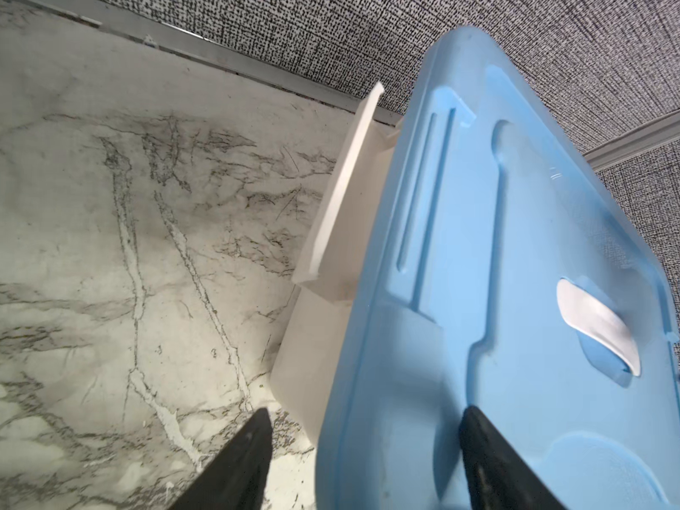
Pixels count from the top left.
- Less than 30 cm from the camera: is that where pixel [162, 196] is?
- yep
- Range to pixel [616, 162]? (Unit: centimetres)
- 56.9 cm
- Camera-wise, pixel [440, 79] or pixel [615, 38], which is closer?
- pixel [440, 79]
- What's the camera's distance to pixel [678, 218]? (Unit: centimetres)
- 49.2 cm
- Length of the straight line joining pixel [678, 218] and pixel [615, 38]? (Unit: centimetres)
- 38.7 cm
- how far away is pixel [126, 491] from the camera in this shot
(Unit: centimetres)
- 18.3 cm
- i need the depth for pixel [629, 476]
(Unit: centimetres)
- 14.1 cm
